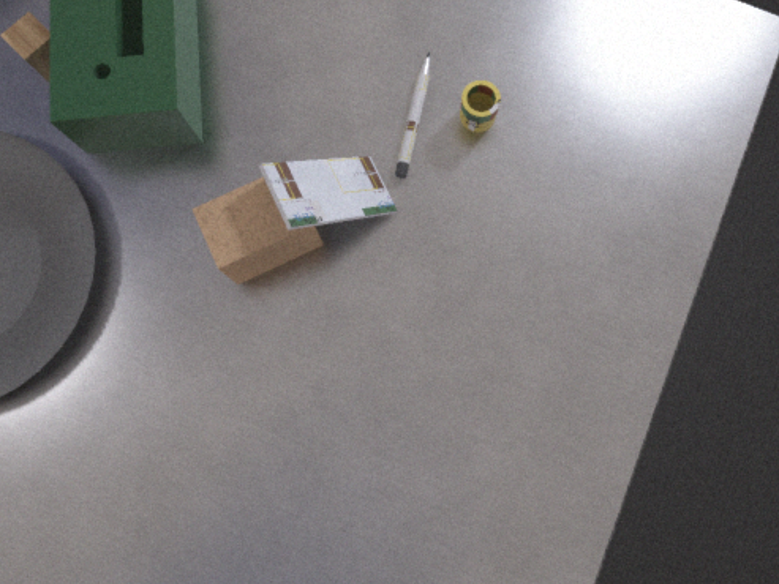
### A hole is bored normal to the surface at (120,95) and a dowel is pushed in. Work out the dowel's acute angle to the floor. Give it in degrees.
90

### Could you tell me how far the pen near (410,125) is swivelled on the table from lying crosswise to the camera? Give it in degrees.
77

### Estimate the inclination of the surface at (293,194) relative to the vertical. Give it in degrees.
44

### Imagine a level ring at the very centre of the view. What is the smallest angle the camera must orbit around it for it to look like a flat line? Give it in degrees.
80

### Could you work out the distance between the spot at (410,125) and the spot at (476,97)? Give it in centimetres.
6

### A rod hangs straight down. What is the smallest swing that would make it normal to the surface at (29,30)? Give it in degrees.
0

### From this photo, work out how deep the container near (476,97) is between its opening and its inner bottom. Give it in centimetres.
3

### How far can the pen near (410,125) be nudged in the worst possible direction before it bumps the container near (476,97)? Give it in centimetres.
3

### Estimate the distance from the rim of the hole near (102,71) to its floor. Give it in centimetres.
1

